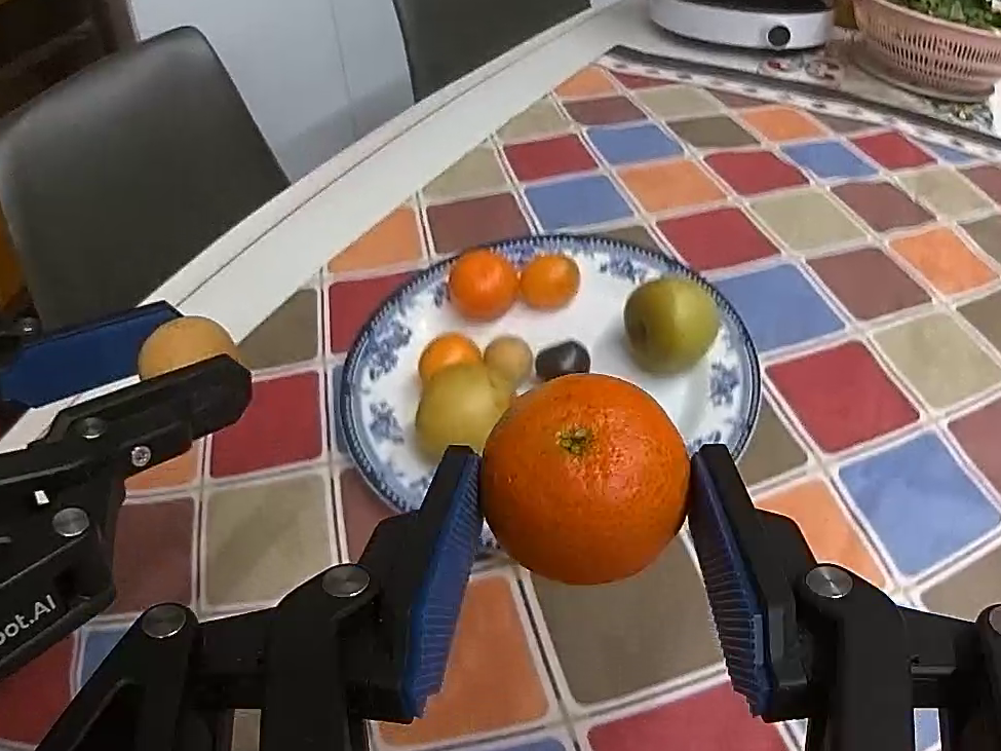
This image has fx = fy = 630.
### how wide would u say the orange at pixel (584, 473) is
0.037 metres

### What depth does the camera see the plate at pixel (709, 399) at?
0.308 metres

